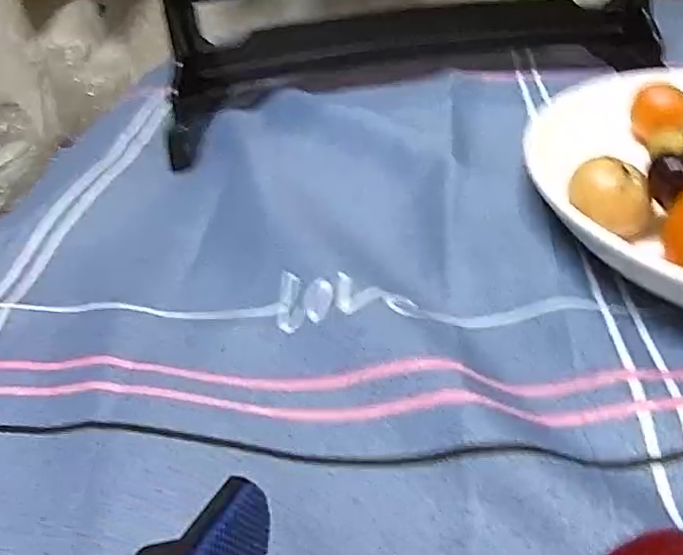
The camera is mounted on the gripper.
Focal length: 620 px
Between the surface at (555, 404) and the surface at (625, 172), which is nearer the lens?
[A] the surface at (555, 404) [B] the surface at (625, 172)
A
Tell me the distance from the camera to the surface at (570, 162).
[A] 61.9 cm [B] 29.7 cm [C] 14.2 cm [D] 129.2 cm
B
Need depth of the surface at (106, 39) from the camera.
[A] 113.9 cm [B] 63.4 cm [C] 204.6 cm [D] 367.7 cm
A
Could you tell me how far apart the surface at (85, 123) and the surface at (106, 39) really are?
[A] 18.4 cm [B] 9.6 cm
A
